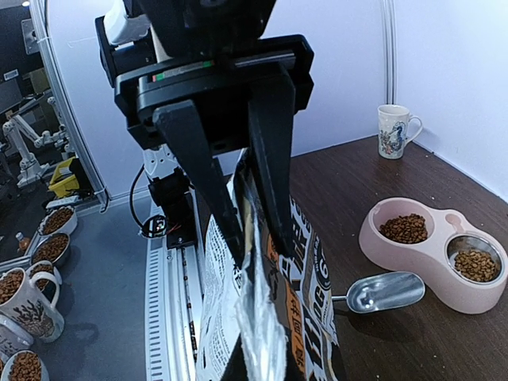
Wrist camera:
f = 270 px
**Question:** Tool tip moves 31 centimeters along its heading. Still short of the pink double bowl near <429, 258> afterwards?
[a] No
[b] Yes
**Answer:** [a]

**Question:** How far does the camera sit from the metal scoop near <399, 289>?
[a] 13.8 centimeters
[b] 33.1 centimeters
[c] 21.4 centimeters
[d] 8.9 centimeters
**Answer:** [b]

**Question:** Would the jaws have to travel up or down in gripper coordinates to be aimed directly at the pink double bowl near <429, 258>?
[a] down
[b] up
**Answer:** [a]

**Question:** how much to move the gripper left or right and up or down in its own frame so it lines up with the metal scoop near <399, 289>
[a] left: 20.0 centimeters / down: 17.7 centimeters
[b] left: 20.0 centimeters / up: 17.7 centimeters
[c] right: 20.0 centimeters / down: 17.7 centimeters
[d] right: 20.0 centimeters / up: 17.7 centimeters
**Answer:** [c]

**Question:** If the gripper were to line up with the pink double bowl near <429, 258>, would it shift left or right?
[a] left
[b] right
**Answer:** [b]

